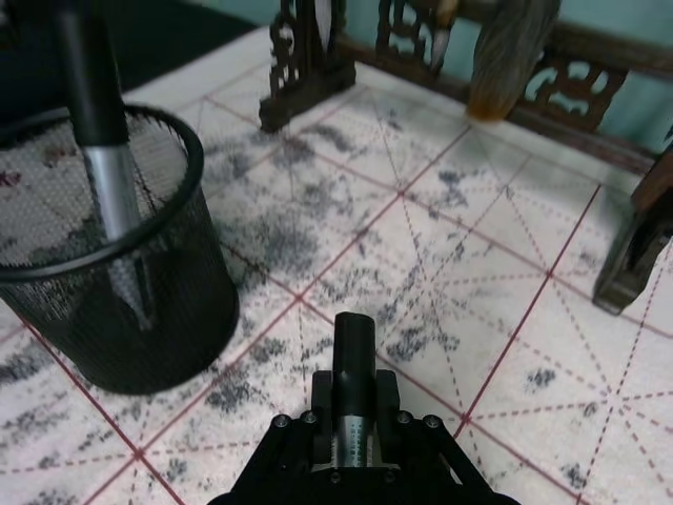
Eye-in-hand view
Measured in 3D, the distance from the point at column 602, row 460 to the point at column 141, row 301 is 19.4 cm.
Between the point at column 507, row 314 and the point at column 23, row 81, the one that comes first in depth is the point at column 507, row 314.
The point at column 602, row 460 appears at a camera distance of 17.1 cm.
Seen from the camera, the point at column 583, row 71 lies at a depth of 20.7 cm.
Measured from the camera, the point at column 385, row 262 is 23.6 cm away.
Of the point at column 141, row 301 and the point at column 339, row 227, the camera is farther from the point at column 339, row 227.
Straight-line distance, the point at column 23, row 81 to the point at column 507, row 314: 41.9 cm.
